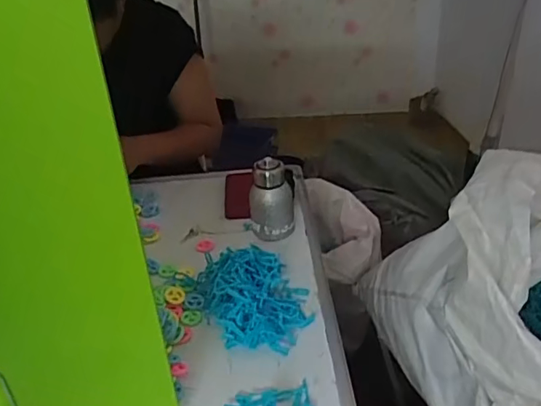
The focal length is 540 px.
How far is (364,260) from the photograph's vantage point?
1.19 meters

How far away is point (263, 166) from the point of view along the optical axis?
84.8 cm

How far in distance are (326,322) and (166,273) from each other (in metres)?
0.27

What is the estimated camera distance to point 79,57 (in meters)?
0.43

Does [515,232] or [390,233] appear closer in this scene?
[515,232]

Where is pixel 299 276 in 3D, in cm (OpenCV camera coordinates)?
(4.4, 11.2, 82.3)

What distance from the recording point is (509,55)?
130.9 cm

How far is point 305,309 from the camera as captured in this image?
29.35 inches

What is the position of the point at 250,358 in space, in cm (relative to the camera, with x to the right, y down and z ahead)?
(-2.5, 19.4, 67.3)

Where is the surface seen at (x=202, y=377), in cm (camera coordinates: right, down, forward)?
(-8.3, 21.3, 65.8)

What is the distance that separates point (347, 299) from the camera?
3.893ft

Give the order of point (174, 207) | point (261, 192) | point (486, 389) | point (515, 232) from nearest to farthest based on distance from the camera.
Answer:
point (515, 232) → point (486, 389) → point (261, 192) → point (174, 207)

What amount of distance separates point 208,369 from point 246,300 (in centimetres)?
9.9

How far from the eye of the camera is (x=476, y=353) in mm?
634

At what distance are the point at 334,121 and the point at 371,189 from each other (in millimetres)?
658

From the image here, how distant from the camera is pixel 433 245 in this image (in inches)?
33.72

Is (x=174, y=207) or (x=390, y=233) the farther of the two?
(x=390, y=233)

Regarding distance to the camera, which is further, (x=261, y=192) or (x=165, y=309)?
(x=261, y=192)

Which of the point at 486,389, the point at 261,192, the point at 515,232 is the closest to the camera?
the point at 515,232

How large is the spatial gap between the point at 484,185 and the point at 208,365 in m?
0.40

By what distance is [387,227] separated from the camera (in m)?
1.47

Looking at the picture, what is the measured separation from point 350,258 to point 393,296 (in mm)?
329

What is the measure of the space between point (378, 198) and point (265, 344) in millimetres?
938
